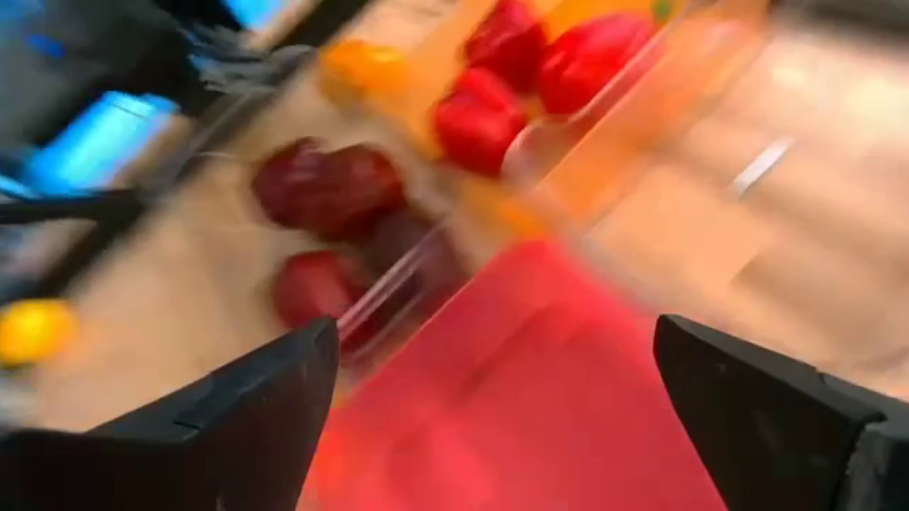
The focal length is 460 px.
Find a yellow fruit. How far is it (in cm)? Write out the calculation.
Location: (36, 320)
Edge pixels: (38, 300), (38, 361)
Size in the image = 361 - 300 = 61 px
Actual size ~ 7.0 cm
Distance = focal length * actual size / size in the image = 460 * 7.0 / 61 = 52.8 cm
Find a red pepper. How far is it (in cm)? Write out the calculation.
Location: (480, 118)
Edge pixels: (456, 162), (499, 81)
Size in the image = sqrt((499 - 456)**2 + (162 - 81)**2) = 92 px
Actual size ~ 6.4 cm
Distance = focal length * actual size / size in the image = 460 * 6.4 / 92 = 32.0 cm
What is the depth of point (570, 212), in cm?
29.9
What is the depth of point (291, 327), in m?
0.305
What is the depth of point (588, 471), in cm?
24.8
